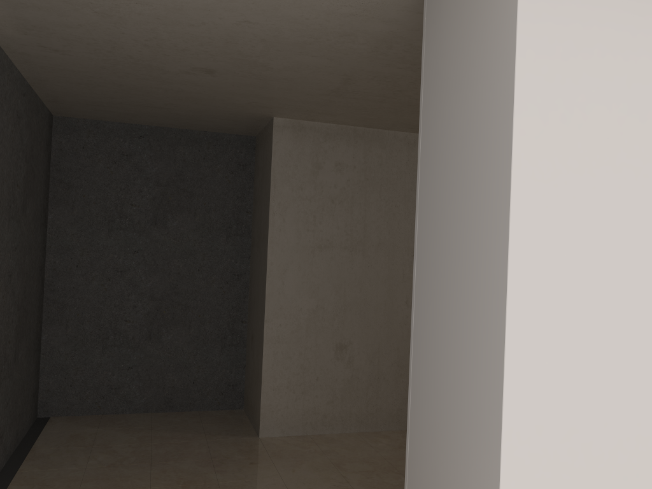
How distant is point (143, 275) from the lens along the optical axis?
16.1 ft

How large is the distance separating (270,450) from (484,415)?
110 inches

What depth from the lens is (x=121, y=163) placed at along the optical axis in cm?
485

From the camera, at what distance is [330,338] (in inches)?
179

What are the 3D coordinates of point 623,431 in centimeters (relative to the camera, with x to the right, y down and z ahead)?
(89, 56, 169)

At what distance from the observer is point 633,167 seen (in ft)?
5.60

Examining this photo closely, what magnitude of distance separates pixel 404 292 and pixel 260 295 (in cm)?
120

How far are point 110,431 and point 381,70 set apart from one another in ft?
11.0

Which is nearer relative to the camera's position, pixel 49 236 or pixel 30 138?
pixel 30 138

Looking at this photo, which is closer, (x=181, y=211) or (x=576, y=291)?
(x=576, y=291)

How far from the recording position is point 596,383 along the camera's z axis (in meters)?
1.66

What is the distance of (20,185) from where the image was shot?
3.69 m

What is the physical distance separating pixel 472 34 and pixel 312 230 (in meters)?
2.81

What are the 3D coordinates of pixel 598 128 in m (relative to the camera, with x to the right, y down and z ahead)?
(0.81, -0.34, 1.67)

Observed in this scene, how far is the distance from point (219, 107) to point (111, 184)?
1311 millimetres

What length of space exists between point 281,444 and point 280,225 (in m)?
1.67

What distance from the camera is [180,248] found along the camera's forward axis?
4.99 metres

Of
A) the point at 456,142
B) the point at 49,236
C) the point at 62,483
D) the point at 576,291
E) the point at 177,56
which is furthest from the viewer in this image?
the point at 49,236

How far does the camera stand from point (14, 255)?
3614 mm

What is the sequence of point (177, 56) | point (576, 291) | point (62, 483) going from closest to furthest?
point (576, 291) → point (177, 56) → point (62, 483)

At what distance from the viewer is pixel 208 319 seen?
5052 mm

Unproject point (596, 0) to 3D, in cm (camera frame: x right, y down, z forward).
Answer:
(80, -72, 167)

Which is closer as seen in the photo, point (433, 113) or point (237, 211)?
point (433, 113)
